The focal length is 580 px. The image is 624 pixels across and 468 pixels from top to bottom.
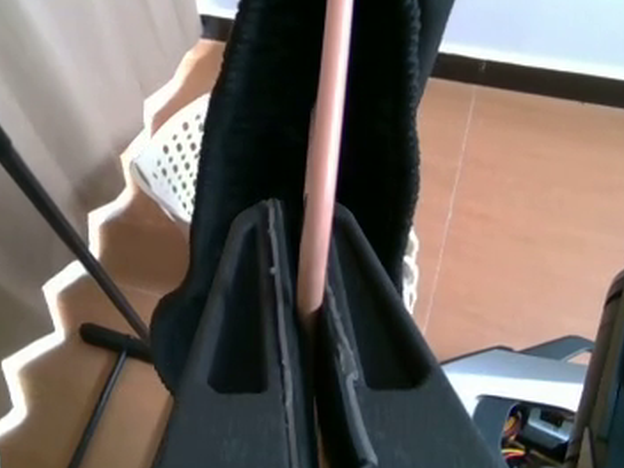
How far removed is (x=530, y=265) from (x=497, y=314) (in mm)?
156

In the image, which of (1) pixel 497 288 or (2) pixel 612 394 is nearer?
(2) pixel 612 394

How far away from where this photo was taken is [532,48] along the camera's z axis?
150.0cm

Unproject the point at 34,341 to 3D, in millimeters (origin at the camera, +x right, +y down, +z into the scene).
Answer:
(-611, 236, 1198)

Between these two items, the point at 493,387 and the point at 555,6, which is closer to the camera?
the point at 493,387

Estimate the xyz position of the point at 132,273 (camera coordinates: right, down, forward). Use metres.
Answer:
(-0.442, 0.096, 1.363)

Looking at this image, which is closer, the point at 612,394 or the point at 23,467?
the point at 612,394

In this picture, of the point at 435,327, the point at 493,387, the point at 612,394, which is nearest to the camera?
the point at 612,394

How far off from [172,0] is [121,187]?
1.687 feet

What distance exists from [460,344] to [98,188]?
89.6 centimetres

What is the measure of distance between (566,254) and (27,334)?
4.021 feet

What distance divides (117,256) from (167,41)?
1.927ft

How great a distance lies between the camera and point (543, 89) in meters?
1.595

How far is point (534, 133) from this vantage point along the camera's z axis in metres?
1.577

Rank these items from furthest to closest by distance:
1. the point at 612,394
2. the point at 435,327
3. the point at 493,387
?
the point at 435,327 → the point at 493,387 → the point at 612,394

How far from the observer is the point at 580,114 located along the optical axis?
1592 millimetres

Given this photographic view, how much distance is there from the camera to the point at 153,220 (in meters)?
1.436

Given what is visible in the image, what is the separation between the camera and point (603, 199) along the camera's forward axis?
4.816 feet

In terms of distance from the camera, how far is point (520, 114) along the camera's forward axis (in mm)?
1613

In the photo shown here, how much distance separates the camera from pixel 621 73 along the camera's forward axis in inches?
58.73

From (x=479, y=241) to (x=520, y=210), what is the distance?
138mm

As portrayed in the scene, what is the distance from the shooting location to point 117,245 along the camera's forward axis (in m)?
1.404

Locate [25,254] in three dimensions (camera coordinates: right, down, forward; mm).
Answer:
(-572, 40, 1087)
